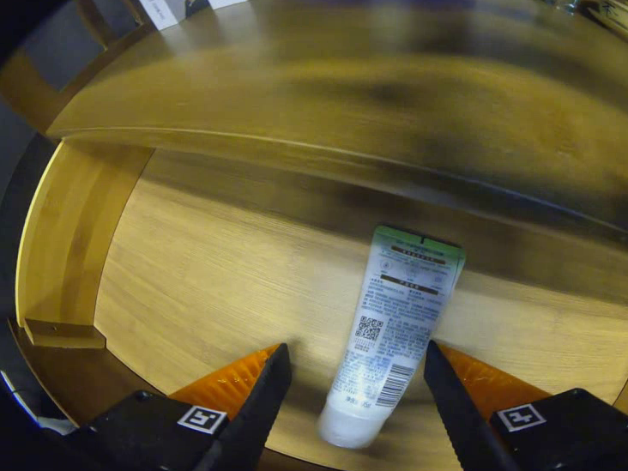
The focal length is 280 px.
[INFO] viewer distance to point (263, 262): 18.4 cm
[INFO] viewer distance to point (395, 299): 14.4 cm
[INFO] viewer distance to point (403, 301): 14.2 cm
[INFO] viewer distance to point (345, 273): 16.8 cm
[INFO] viewer distance to point (221, 164): 22.2 cm
[INFO] viewer distance to point (232, 232): 19.8 cm
[INFO] distance from point (221, 164) to point (345, 273): 14.6 cm
[INFO] distance camera to point (317, 345): 15.9 cm
